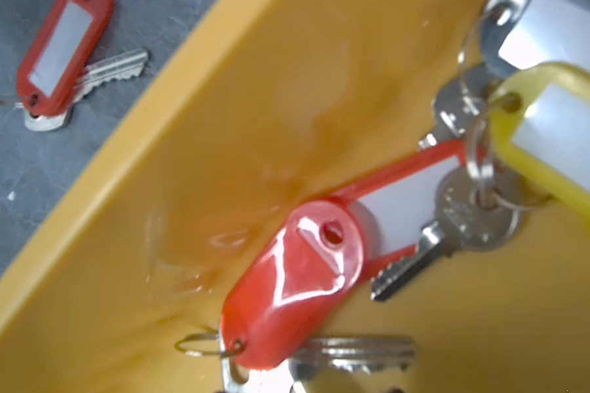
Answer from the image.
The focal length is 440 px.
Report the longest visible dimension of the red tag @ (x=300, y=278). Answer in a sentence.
The object referred to as the red tag @ (x=300, y=278) is roughly 4.6 cm long.

